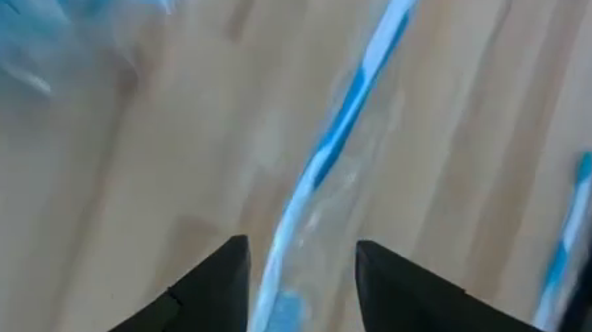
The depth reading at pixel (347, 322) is 318 millimetres.
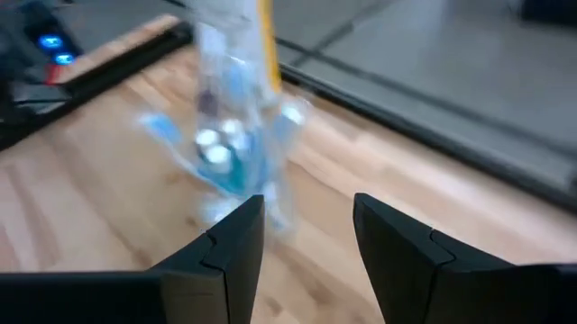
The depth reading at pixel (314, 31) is 2314 millimetres.
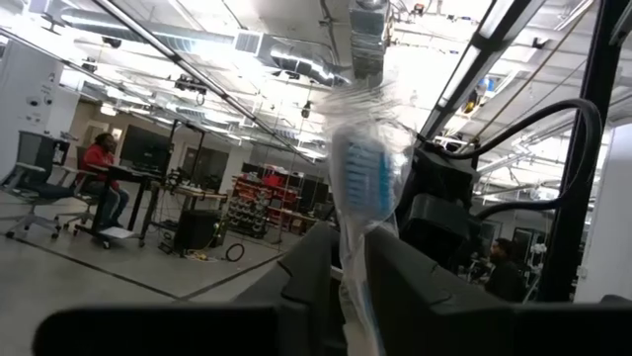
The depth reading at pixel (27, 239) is 3357 millimetres.
